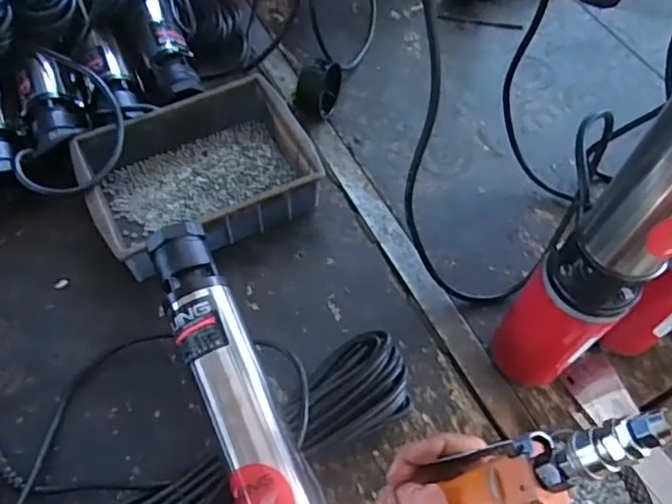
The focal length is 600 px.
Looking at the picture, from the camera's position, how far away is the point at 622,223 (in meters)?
0.41

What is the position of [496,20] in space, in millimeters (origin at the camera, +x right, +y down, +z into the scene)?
(255, -369, 948)

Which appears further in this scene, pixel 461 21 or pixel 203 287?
pixel 461 21

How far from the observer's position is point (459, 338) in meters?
0.65

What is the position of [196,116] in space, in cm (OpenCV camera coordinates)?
(-17.5, -17.0, 74.6)

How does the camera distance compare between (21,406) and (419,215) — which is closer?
(21,406)

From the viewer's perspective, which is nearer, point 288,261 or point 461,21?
point 288,261

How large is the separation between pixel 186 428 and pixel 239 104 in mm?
401

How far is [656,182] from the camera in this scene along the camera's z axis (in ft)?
1.21

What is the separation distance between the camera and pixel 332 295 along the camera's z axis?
67.1 cm

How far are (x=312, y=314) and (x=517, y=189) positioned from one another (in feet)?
1.03

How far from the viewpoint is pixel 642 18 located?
3.107 feet

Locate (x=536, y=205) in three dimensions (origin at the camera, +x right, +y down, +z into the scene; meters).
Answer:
(0.249, -0.058, 0.742)

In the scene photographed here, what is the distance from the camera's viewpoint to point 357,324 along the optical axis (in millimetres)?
650

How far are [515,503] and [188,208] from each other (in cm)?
51.3

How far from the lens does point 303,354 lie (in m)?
0.63

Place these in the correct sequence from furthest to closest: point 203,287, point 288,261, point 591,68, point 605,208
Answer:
point 591,68
point 288,261
point 203,287
point 605,208

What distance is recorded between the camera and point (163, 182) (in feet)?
2.39

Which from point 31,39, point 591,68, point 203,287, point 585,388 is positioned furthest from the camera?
point 591,68

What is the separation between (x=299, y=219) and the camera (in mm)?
720

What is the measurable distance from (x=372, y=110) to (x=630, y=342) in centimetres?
43.2

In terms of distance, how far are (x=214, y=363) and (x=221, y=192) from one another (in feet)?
0.88

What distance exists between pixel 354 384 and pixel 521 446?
0.875 ft
